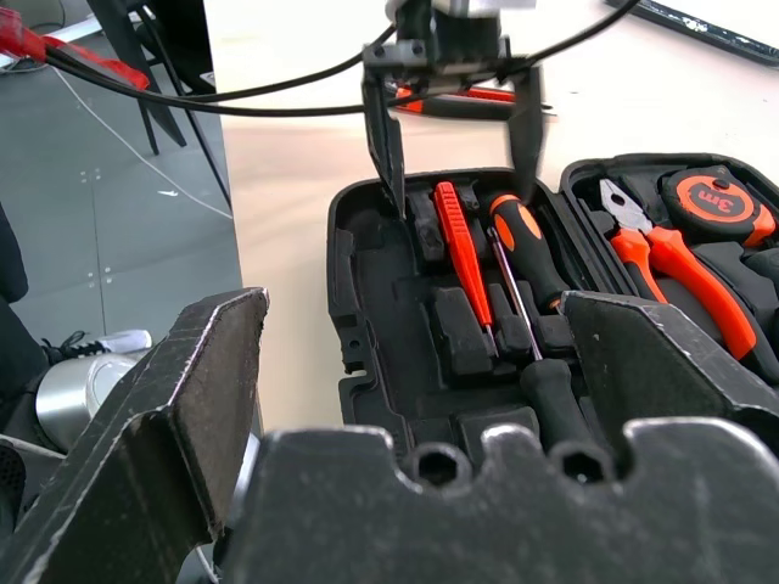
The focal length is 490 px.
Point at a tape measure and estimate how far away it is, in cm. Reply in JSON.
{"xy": [712, 207], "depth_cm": 29.6}
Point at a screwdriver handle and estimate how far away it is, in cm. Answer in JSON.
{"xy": [523, 240], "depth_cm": 27.9}
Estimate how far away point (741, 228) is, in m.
0.286
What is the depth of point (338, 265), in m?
0.264
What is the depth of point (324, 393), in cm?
24.5
